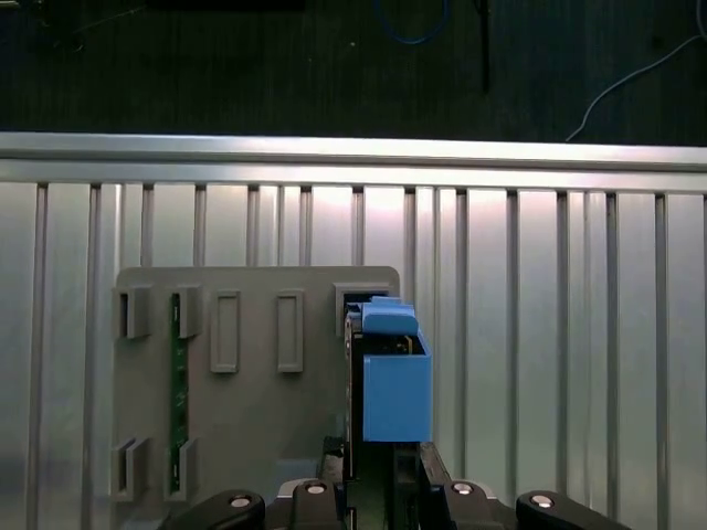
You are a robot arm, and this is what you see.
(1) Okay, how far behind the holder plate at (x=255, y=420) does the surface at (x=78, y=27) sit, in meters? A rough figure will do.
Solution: Depth-wise, the surface at (x=78, y=27) exceeds the holder plate at (x=255, y=420) by 0.81 m.
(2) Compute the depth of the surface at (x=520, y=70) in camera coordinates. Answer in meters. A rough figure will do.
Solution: The estimated depth of the surface at (x=520, y=70) from the camera is 1.16 m.
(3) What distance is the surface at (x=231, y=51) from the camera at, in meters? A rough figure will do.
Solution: The picture puts the surface at (x=231, y=51) at a depth of 1.13 m.
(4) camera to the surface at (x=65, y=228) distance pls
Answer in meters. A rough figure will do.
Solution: In camera coordinates, the surface at (x=65, y=228) has a depth of 0.32 m.
